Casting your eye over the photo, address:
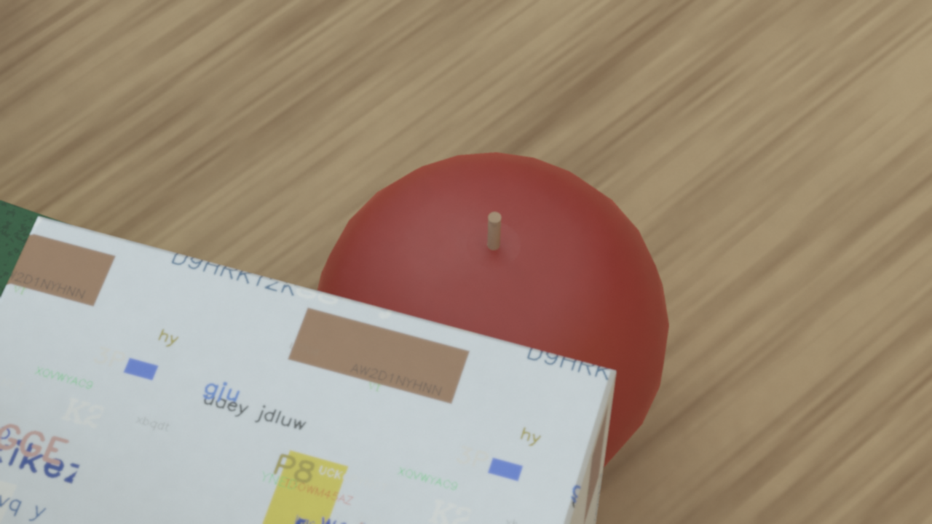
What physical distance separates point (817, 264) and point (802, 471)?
0.053 metres

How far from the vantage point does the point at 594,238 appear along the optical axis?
488 millimetres

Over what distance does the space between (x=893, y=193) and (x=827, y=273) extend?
27mm

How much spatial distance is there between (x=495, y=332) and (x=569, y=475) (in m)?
0.108

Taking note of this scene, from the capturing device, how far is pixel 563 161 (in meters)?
0.573

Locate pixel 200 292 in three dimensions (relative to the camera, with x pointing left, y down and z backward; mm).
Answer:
(42, 5, -384)

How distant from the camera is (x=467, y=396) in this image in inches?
14.77

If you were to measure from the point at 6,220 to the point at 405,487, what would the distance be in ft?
0.628

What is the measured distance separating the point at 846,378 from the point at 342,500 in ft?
0.676

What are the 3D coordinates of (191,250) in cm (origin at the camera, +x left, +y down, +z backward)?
(6.3, -0.3, -55.9)

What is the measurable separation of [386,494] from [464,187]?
13.4 centimetres

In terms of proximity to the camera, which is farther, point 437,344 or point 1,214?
point 1,214

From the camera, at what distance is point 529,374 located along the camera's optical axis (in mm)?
377

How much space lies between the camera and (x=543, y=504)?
366 millimetres

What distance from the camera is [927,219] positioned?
0.566 metres

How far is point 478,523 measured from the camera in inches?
14.34

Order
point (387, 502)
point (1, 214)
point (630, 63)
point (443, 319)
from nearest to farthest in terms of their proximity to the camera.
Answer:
point (387, 502) < point (443, 319) < point (1, 214) < point (630, 63)

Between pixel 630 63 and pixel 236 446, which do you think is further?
pixel 630 63

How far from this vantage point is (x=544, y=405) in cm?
37.5

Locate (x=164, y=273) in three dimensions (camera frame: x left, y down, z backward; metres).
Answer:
(0.047, 0.002, -0.386)

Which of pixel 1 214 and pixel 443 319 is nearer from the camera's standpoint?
pixel 443 319

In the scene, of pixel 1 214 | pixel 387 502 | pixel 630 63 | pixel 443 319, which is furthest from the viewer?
pixel 630 63

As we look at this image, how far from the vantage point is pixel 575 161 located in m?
0.573
